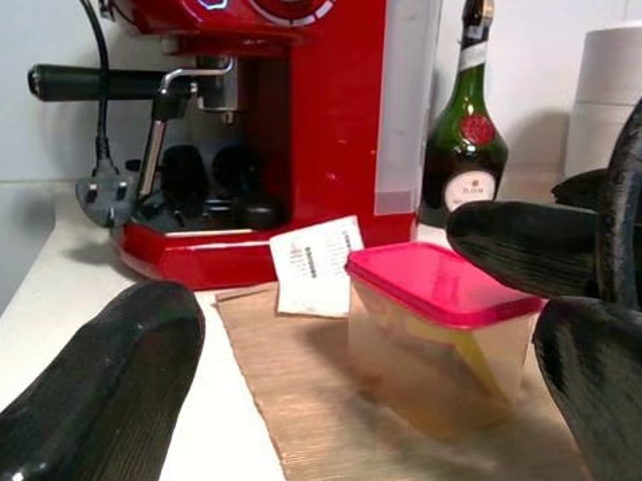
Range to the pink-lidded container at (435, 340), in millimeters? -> 240 mm
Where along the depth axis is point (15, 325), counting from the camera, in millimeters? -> 352 mm
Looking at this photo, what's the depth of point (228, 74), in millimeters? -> 445 mm
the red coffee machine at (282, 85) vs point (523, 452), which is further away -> the red coffee machine at (282, 85)
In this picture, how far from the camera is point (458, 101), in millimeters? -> 588 mm
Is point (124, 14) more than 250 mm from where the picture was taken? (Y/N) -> Y
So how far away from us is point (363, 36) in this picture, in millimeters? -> 402 mm
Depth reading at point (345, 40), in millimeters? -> 399 mm
